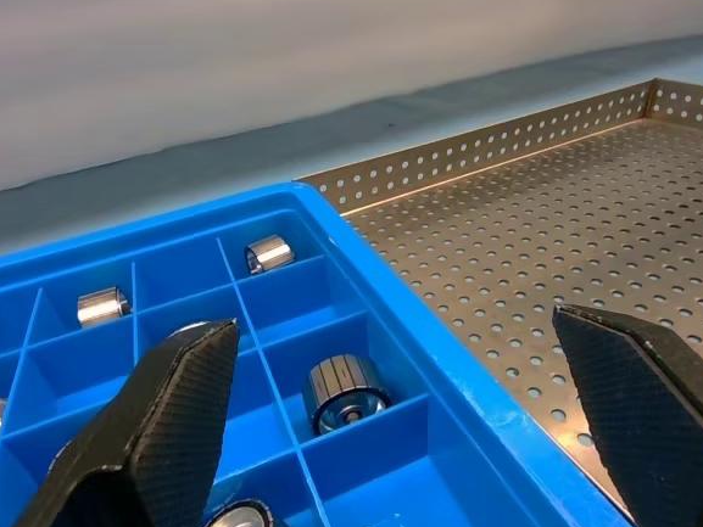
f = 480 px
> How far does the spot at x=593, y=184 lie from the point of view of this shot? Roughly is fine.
Around 17 inches.
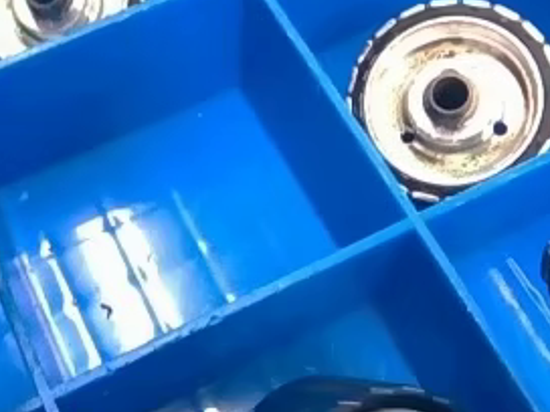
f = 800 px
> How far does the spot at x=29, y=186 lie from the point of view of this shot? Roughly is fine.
Around 6 inches.
